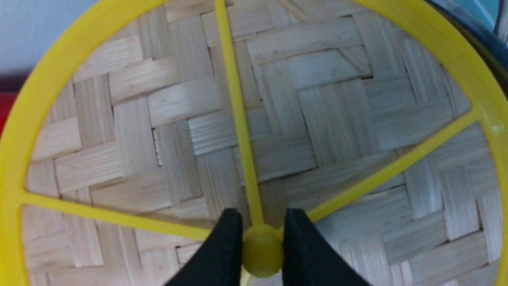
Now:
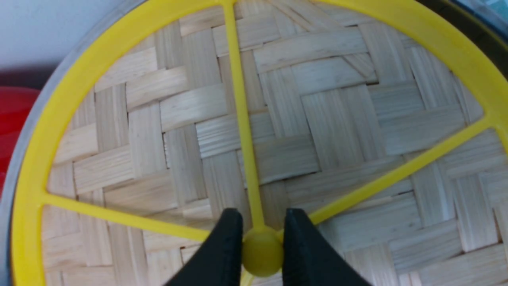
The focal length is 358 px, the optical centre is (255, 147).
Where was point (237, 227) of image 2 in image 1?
on the gripper
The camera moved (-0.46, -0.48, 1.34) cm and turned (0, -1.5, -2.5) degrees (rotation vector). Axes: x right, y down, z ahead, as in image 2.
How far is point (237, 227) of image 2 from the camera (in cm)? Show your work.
Same point in image 1: it moves with the camera, so can't triangulate
Estimated depth ≈ 10.1 cm
